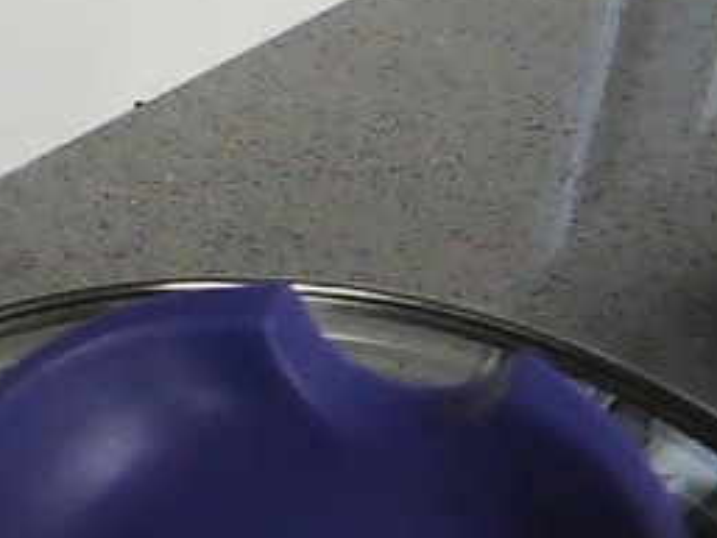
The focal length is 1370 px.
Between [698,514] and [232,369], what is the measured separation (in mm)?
95

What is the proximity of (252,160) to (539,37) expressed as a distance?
15.1 cm

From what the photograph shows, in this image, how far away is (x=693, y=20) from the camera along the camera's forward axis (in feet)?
1.911

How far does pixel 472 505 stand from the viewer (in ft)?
0.350

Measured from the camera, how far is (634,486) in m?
0.105

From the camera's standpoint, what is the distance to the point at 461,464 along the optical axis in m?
0.108

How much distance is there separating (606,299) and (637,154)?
3.35 inches

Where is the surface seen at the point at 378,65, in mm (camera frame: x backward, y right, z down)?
(-528, 7, -78)

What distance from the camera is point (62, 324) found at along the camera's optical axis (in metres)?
0.205

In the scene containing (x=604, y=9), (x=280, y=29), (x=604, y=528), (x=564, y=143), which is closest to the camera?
(x=604, y=528)

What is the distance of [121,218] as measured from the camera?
438mm

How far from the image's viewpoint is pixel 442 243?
450mm

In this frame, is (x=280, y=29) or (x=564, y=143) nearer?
(x=564, y=143)

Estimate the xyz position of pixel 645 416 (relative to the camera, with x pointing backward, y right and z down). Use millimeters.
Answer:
(-196, 40, 21)

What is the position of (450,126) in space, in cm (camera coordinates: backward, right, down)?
(-50.3, 3.4, -5.2)

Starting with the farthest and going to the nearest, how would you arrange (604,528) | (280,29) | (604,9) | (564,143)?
1. (604,9)
2. (280,29)
3. (564,143)
4. (604,528)

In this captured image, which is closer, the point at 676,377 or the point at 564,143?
the point at 676,377

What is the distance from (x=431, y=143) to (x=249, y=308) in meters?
0.383

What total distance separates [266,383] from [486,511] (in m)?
0.020

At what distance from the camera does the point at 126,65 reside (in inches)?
18.87

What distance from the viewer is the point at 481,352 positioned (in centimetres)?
20.8

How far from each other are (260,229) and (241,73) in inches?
3.59
